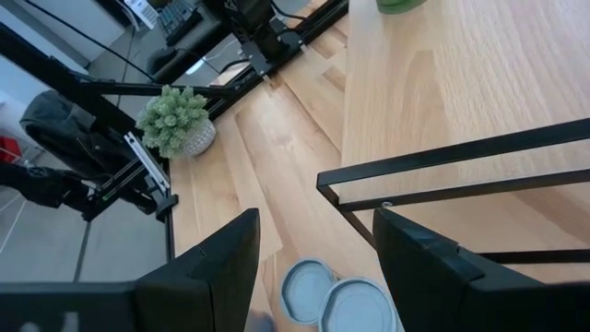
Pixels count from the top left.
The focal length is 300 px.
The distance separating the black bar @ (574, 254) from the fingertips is 27.5cm.
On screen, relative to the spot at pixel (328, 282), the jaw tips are higher.
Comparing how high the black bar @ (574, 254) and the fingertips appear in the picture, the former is lower.
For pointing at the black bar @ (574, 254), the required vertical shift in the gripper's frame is down.
